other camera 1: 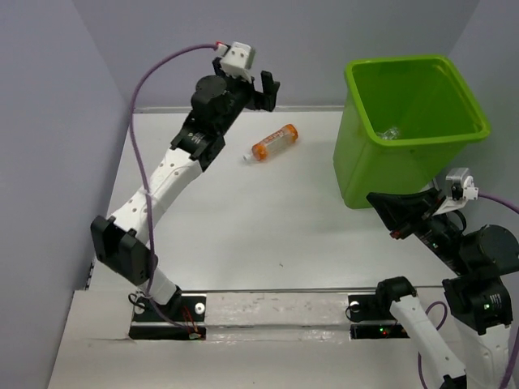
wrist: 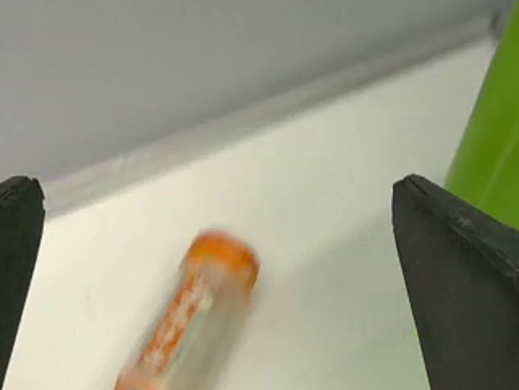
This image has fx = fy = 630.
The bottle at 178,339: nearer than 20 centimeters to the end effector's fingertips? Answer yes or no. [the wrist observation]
No
